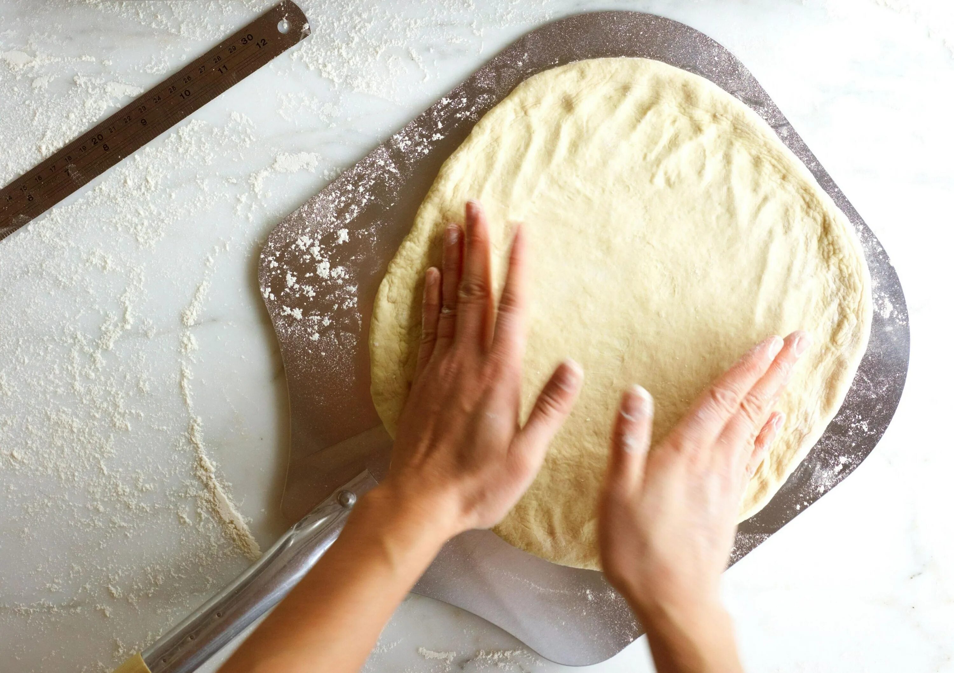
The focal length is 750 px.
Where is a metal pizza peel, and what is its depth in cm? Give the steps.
Position in the image: (351, 430)
Endpoints: (134, 664), (786, 126)
Size in pixels = √((786 - 134)² + (664 - 126)²) = 845 px
Real size ≈ 48.3 cm
Distance = focal length · real size / size in pixels = 750 · 48.3 / 845 = 42.9 cm
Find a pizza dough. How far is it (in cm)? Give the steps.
Position in the image: (637, 268)
Endpoints: (408, 234), (870, 302)
Size in pixels = √((870 - 408)² + (302 - 234)²) = 467 px
Real size ≈ 24.3 cm
Distance = focal length · real size / size in pixels = 750 · 24.3 / 467 = 39.0 cm
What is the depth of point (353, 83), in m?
0.445
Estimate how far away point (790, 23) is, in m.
0.440
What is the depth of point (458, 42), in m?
0.443
